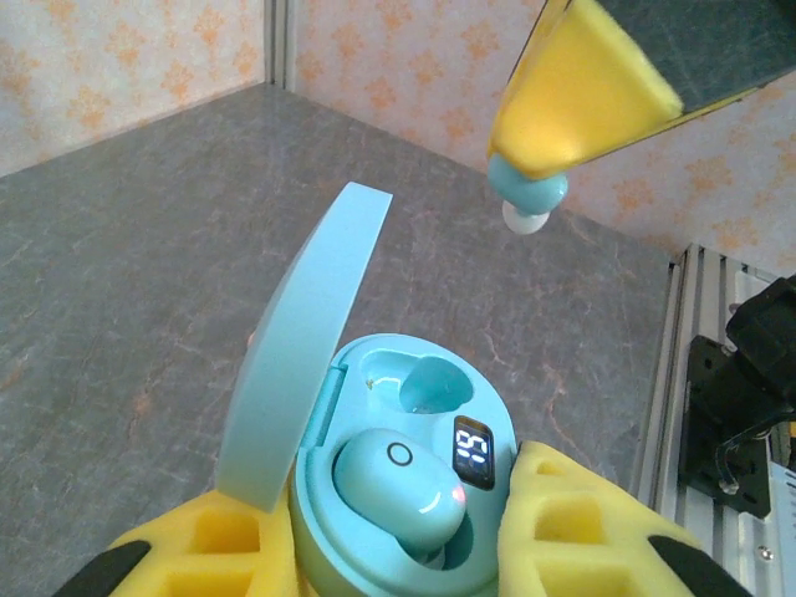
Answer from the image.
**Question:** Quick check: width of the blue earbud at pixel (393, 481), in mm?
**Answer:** 14 millimetres

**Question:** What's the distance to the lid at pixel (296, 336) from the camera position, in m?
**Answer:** 0.06 metres

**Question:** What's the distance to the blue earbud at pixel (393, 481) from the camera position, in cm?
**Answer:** 7 centimetres

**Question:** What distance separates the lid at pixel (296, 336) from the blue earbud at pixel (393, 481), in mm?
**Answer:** 28 millimetres

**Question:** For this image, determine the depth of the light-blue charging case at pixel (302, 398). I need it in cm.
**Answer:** 6 centimetres

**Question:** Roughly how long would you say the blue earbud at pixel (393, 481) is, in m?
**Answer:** 0.02 metres

